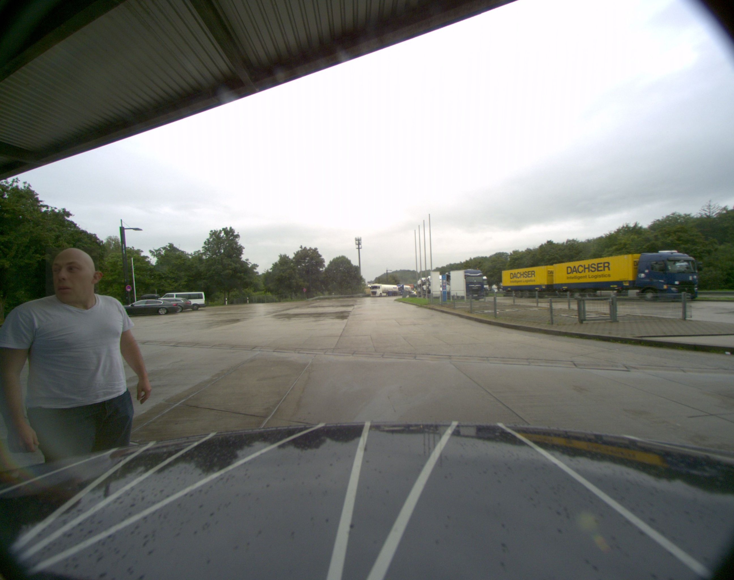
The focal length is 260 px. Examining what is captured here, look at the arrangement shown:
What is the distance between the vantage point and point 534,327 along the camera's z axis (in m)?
9.20

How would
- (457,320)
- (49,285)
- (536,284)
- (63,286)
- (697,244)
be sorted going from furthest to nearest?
(697,244) → (536,284) → (457,320) → (63,286) → (49,285)

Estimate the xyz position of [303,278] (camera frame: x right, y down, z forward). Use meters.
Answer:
(-14.39, -3.16, 57.45)

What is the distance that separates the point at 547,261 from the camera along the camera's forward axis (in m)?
50.1

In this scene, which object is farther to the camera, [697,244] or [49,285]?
[697,244]

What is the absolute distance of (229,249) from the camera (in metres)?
41.8

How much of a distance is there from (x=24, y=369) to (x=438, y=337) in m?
8.69

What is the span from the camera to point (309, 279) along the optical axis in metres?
58.4

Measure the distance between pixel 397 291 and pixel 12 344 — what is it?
79.2m

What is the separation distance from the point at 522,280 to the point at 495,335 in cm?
3009

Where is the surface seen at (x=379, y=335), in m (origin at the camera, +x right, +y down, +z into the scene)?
(0.41, 1.55, 9.45)

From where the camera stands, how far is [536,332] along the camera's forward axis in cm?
851

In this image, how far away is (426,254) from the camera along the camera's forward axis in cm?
3159

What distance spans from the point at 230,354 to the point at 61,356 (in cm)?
646

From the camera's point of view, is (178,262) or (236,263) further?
(236,263)

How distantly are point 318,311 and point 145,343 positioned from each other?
12998 mm

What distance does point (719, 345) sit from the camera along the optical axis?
5897mm

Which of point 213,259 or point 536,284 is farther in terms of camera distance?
point 213,259

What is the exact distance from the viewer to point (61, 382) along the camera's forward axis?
139 centimetres

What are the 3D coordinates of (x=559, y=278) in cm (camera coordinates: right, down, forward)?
(2129, -161, 2880)

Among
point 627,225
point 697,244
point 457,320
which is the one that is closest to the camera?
point 457,320

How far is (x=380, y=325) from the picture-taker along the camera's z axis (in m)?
12.2

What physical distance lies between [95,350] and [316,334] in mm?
8653
